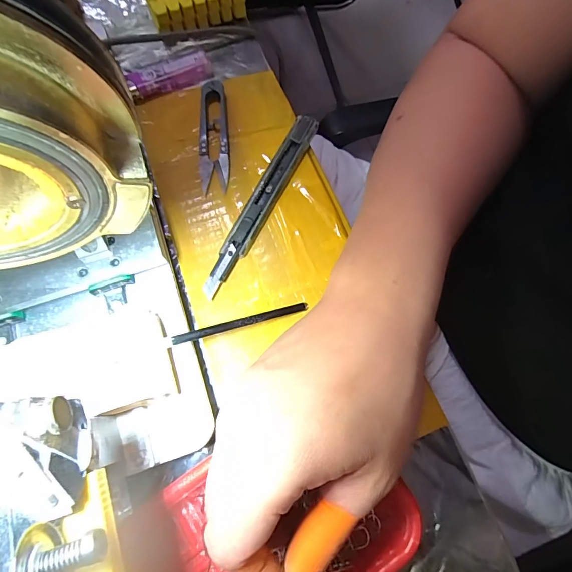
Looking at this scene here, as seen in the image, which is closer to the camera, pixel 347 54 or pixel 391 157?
pixel 391 157

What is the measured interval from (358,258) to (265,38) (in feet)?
4.83

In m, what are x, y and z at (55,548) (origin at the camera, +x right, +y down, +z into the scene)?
(-0.070, 0.080, 0.115)

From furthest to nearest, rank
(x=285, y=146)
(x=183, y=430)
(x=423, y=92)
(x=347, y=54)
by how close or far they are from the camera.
(x=347, y=54)
(x=285, y=146)
(x=423, y=92)
(x=183, y=430)

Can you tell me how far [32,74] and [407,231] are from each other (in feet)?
0.56

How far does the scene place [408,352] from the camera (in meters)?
0.17

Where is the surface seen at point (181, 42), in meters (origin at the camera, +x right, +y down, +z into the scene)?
(-0.094, -0.217, 0.338)

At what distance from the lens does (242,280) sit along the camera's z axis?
0.884 ft

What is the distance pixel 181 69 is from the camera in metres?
0.32

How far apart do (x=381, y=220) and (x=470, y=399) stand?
0.627 feet

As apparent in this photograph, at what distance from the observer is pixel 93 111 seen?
5.31 inches

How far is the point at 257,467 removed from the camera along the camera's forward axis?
0.15 m

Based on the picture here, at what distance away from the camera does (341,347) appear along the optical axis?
0.556 ft

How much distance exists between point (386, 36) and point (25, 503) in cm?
149.0

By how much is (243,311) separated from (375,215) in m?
0.11

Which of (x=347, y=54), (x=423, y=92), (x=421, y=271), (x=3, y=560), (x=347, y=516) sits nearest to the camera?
(x=3, y=560)

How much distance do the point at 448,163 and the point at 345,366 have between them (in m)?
0.14

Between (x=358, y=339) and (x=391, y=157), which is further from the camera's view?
(x=391, y=157)

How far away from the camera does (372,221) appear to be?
216mm

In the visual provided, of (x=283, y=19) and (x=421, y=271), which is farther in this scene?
(x=283, y=19)

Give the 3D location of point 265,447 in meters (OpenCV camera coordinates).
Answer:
(-0.008, 0.064, 0.149)

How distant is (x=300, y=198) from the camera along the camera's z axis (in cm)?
29.1

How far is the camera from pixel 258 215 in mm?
274
